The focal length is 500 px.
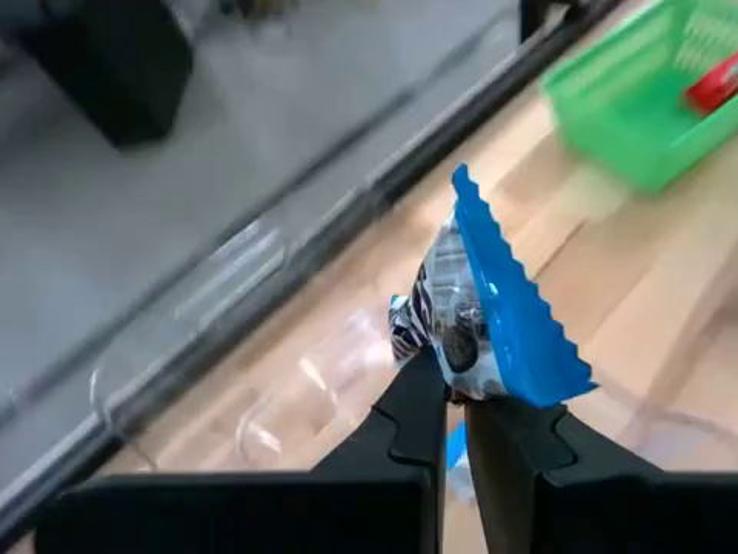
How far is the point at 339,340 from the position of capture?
0.340 meters

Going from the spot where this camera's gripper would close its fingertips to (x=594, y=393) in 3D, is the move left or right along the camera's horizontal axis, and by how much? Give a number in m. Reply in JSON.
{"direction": "right", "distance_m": 0.108}

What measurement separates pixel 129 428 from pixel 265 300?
120mm

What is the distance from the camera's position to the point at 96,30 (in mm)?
1830

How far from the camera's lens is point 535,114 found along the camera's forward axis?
1.341 feet

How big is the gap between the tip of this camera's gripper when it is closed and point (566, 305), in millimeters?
224

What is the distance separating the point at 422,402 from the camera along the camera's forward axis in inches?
3.02

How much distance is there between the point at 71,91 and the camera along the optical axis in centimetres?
191.6

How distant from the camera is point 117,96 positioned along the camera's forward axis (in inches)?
76.37

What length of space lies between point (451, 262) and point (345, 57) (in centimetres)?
221.4

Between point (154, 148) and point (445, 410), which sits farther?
point (154, 148)

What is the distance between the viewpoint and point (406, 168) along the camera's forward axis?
392 mm

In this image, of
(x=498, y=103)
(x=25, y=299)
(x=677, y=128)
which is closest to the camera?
(x=677, y=128)

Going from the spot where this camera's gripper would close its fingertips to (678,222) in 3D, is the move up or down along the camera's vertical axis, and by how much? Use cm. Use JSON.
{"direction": "up", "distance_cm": 5.6}

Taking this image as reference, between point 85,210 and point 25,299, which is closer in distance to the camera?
point 25,299

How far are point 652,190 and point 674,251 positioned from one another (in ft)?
0.160

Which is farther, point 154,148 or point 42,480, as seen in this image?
point 154,148

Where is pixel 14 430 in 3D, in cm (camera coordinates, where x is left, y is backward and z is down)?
(97.1, -144.1, 42.2)

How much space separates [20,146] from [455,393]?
111.25 inches

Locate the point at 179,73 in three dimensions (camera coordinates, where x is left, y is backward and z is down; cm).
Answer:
(84.5, -230.6, -91.3)

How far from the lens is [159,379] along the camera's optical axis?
345 mm

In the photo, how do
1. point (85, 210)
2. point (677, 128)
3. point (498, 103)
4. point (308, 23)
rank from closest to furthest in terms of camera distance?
point (677, 128) < point (498, 103) < point (85, 210) < point (308, 23)

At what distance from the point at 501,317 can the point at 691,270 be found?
0.283 metres

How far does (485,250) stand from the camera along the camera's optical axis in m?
0.080

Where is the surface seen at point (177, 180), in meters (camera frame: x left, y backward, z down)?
(0.700, -1.898, -0.354)

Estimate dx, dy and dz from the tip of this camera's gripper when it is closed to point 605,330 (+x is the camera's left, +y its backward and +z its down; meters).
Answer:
(-0.123, -0.181, 0.012)

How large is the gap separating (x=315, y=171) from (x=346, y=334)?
1.442m
